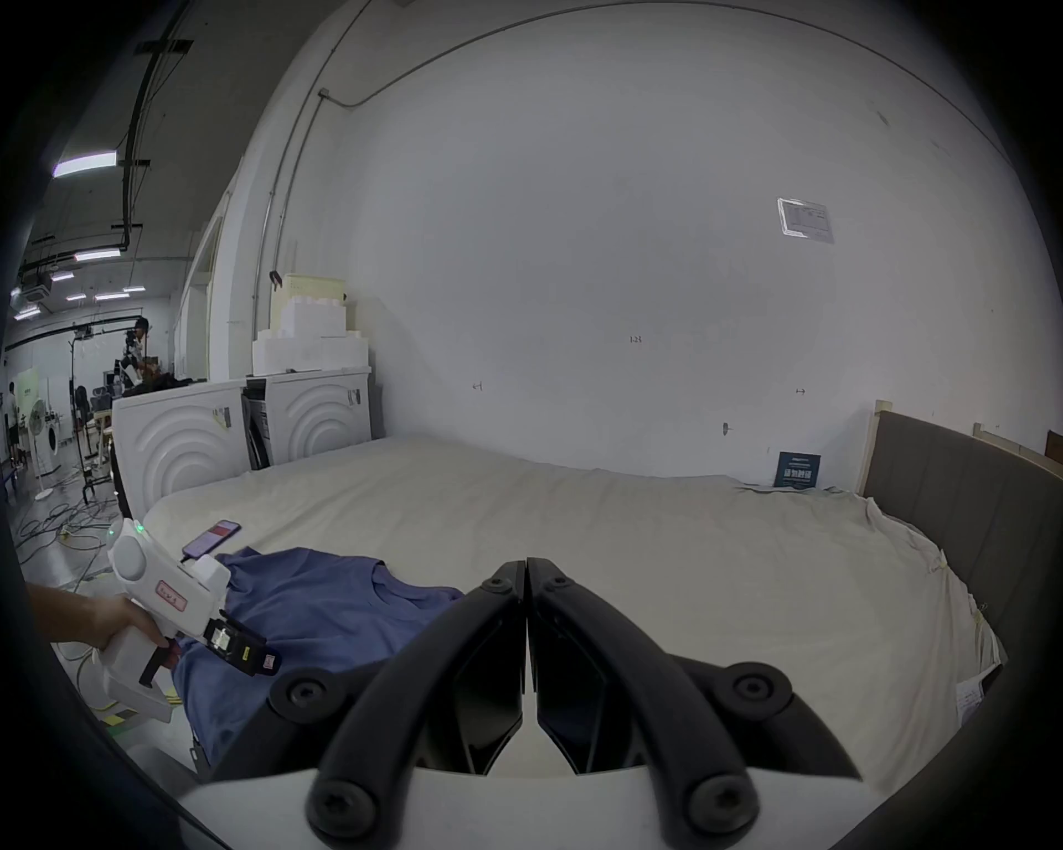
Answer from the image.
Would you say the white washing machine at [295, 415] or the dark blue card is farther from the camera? the white washing machine
